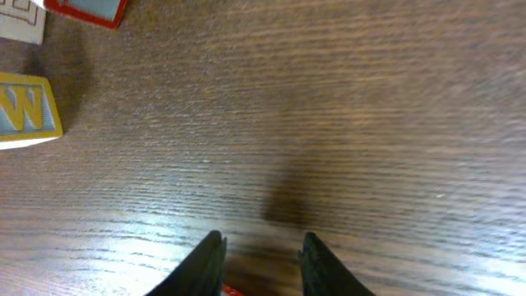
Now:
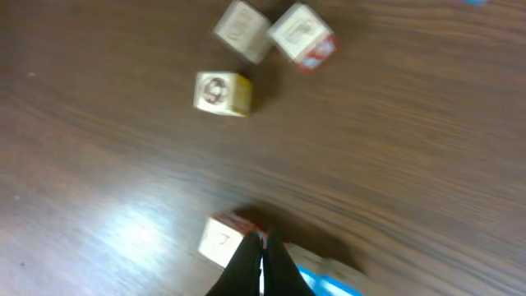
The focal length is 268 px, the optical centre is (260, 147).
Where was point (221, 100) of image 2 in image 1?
out of view
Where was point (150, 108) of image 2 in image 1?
out of view
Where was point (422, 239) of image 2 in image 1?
[391, 264]
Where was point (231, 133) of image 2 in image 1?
[58, 170]
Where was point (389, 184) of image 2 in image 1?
[306, 182]
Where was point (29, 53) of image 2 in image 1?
out of view
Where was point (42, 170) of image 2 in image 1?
out of view
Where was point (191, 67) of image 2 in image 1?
out of view
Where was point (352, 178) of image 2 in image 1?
[245, 190]
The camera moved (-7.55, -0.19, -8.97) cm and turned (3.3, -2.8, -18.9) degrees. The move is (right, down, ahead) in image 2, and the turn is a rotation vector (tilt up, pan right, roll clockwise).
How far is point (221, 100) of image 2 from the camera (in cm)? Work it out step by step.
Same point in image 1: out of view, so can't triangulate
Estimated depth: about 20.6 cm
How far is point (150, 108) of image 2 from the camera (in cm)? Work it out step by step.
Same point in image 1: out of view, so can't triangulate
Estimated depth: about 27.3 cm
